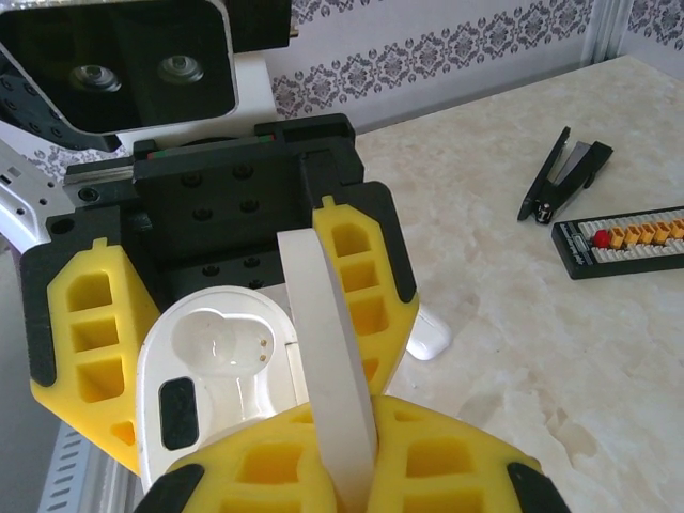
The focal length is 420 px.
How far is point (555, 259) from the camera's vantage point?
0.442m

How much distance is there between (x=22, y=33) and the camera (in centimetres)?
7.5

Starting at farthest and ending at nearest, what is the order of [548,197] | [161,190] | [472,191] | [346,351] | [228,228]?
[472,191] → [548,197] → [228,228] → [161,190] → [346,351]

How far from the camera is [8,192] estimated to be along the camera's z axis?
0.329 m

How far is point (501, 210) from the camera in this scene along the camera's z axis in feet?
1.662

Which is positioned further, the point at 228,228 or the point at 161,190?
the point at 228,228

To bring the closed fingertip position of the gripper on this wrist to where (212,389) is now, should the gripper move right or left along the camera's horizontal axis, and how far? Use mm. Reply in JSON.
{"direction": "left", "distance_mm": 31}

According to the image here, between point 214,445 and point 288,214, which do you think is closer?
point 214,445

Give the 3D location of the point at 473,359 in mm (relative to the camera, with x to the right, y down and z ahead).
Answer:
(121, 90, 385)

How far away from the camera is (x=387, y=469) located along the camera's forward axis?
0.207 feet

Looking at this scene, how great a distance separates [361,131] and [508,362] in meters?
0.495

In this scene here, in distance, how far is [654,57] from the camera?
0.644 m

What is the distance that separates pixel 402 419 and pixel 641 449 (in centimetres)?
33.2

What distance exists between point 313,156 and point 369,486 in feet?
0.335

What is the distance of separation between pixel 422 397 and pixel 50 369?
317mm

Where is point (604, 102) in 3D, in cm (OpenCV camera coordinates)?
(38.8, -23.5, 61.5)

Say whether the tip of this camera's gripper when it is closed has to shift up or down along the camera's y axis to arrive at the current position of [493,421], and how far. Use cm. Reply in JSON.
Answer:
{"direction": "down", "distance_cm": 9.7}

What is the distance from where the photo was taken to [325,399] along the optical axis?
0.066 m

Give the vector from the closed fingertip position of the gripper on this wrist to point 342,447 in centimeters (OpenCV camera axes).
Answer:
(-0.1, -0.6, -2.8)

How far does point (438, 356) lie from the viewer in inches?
15.51

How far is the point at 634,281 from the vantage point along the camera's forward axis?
406 mm

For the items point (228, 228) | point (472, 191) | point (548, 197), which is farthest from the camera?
point (472, 191)

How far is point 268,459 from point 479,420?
0.321 metres

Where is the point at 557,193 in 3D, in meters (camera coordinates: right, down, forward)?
(0.241, -0.075, 0.468)

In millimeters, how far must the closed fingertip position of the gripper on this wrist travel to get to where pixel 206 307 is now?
44

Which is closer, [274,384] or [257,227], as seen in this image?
[274,384]

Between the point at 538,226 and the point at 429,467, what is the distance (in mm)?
463
